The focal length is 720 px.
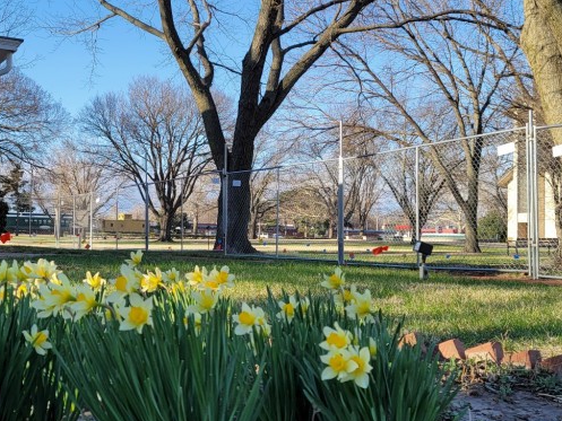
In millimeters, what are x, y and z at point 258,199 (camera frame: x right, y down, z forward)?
(-1359, -654, 41986)

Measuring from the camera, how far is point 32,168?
108ft

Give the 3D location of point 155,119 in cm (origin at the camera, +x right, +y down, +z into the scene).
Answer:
(-780, -567, 4425)

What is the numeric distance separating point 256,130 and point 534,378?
43.0 ft

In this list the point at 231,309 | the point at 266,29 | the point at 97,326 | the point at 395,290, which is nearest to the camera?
the point at 97,326

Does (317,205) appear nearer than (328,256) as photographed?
No

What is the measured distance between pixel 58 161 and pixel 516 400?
51.6m

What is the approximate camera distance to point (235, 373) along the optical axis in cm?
154

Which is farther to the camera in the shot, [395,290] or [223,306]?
[395,290]

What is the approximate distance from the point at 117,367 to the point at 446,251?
22092 millimetres

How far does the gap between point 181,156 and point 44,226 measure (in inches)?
377

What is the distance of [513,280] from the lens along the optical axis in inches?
341

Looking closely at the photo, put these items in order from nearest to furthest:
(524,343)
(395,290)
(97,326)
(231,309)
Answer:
(97,326) < (231,309) < (524,343) < (395,290)

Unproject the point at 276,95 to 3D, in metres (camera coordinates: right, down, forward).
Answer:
(-0.12, -2.53, 15.94)

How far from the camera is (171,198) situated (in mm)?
42967

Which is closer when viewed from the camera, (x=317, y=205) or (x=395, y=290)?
(x=395, y=290)

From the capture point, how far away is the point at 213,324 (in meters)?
1.51

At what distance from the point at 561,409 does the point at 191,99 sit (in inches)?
1641

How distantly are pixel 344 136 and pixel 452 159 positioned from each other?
4313 mm

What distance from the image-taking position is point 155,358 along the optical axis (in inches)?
57.6

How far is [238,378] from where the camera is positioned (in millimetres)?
1535

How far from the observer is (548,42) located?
10.7m

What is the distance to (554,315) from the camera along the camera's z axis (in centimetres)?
530
